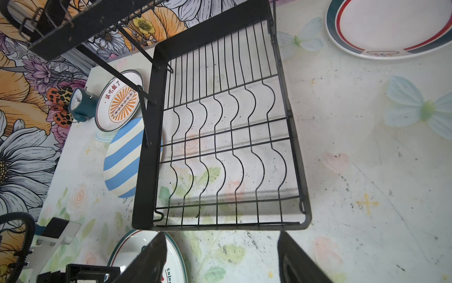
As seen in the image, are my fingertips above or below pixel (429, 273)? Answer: In the image, the fingertips are above pixel (429, 273).
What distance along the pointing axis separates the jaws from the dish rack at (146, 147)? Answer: Only counting the approach direction, the dish rack at (146, 147) is forward of the fingertip plane by 23.2cm.
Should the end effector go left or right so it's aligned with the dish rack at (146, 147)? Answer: In this image, the dish rack at (146, 147) sits on the gripper's left.
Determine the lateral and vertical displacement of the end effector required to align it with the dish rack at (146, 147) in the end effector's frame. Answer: The in-plane displacement from the gripper axis to the dish rack at (146, 147) amounts to 15.0cm to the left and 5.4cm down.
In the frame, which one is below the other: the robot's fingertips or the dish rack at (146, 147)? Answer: In the frame, the robot's fingertips are below the dish rack at (146, 147).
